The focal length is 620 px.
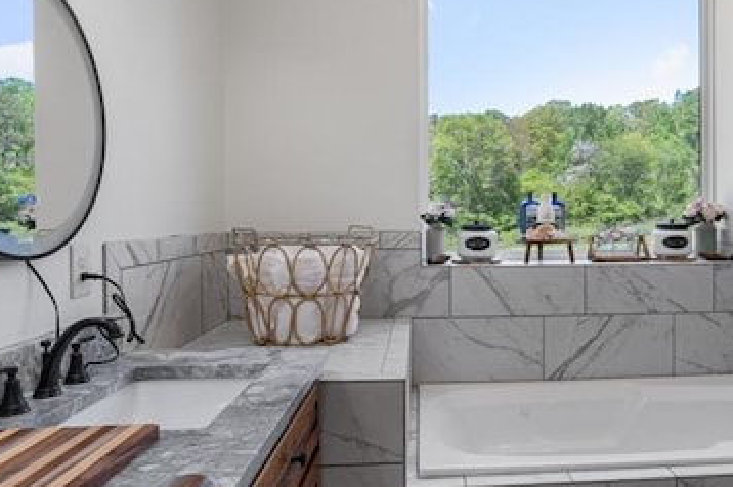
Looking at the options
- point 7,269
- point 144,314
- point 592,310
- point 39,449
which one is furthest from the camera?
point 592,310

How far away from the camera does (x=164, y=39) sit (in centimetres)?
215

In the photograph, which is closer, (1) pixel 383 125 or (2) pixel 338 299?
(2) pixel 338 299

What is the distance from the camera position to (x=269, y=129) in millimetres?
2736

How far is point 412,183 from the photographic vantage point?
266cm

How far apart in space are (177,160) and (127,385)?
86 centimetres

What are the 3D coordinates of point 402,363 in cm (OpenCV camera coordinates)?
(12, 38, 196)

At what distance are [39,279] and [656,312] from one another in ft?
7.43

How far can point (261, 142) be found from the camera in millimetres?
2744

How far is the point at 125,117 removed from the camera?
1.91 metres

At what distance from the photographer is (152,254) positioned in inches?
81.3

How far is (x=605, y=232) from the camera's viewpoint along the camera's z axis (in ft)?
9.13

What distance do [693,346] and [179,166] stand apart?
222cm

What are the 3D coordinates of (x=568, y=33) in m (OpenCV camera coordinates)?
(0.98, -1.02, 2.85)

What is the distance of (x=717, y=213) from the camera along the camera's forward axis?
103 inches

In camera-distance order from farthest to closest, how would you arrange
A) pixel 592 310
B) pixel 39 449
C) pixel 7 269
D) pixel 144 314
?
pixel 592 310 → pixel 144 314 → pixel 7 269 → pixel 39 449

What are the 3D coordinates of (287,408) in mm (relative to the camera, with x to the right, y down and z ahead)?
(-154, 345, 1355)

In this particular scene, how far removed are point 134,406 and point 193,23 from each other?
142 cm

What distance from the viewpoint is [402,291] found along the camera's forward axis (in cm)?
267

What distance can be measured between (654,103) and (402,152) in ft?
4.28

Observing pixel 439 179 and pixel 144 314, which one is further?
pixel 439 179

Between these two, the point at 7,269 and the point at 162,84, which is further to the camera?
the point at 162,84

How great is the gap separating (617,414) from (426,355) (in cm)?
83
